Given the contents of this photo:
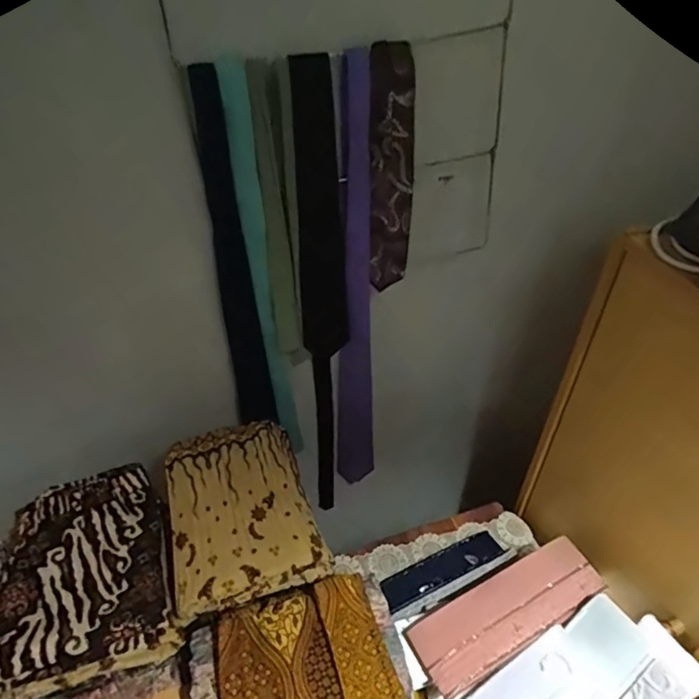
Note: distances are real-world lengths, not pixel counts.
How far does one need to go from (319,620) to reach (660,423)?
1.705 ft

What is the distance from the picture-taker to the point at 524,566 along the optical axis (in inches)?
30.55

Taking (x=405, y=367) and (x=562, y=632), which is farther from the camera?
(x=405, y=367)

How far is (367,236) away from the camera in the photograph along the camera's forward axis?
825mm

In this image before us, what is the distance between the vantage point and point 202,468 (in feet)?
2.497

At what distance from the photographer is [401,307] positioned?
3.038 ft

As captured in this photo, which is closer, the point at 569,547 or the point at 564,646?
the point at 564,646

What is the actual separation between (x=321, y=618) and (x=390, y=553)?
309 millimetres

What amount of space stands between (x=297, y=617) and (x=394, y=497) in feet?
1.950

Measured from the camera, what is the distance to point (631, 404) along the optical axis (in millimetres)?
746

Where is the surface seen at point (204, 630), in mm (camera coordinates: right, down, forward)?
(-186, 358, 668)

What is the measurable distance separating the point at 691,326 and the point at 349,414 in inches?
25.60

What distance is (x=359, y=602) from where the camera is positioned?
662mm

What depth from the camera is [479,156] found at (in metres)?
0.788

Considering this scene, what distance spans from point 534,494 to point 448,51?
76.2 centimetres

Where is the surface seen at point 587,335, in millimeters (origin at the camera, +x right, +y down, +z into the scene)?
(347, -20, 762)

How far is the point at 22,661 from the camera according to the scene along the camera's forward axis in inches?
21.85

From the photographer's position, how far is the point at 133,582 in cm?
64.5

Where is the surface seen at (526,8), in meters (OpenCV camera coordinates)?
(0.227, -0.437, 0.672)

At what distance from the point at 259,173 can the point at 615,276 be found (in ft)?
1.659

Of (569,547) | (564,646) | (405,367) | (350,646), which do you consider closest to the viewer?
(350,646)

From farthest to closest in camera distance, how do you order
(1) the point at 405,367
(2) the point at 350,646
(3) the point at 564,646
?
(1) the point at 405,367, (3) the point at 564,646, (2) the point at 350,646

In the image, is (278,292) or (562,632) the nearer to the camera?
(562,632)
